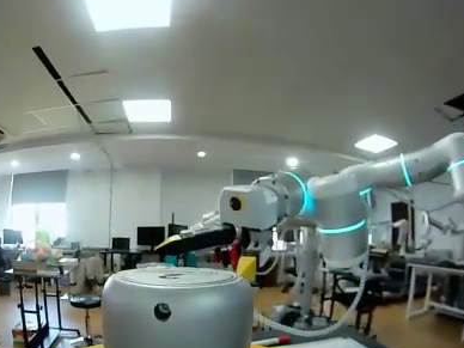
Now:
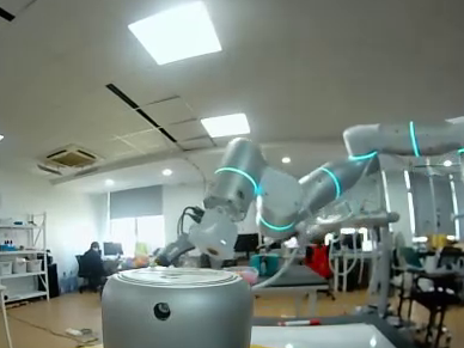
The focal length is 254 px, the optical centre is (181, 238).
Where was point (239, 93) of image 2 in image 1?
[174, 79]
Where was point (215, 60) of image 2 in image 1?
[159, 36]
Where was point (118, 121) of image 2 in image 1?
[37, 93]
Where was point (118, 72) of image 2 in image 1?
[50, 34]
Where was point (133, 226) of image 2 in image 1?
[34, 213]
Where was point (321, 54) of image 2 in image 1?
[271, 51]
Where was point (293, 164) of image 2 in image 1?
[208, 159]
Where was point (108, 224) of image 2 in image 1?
[9, 209]
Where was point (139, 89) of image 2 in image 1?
[66, 57]
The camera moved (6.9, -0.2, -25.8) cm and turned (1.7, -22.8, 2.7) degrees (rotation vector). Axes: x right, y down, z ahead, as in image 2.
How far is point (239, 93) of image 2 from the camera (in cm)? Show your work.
In image 1: (174, 79)
Lens distortion: too large to triangulate
Depth by eye ≈ 245.2 cm
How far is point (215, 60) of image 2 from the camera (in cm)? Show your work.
In image 1: (159, 36)
Lens distortion: too large to triangulate
Depth by eye ≈ 188.4 cm
